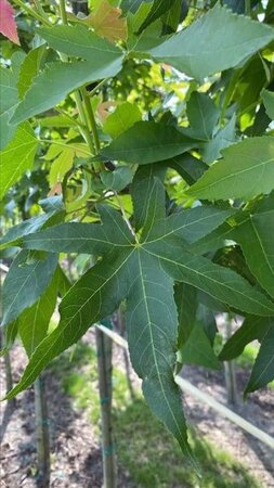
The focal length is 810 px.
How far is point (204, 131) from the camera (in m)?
0.541
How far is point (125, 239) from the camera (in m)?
0.510
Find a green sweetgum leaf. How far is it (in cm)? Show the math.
Location: (62, 84)
Endpoints: (11, 119), (120, 55)
Size in pixels = √((120 - 11)² + (119 - 55)²) = 126 px
Actual size ≈ 7.0 cm
Distance from the camera = focal length · actual size / size in pixels = 810 · 7.0 / 126 = 45.0 cm
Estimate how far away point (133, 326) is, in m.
0.490
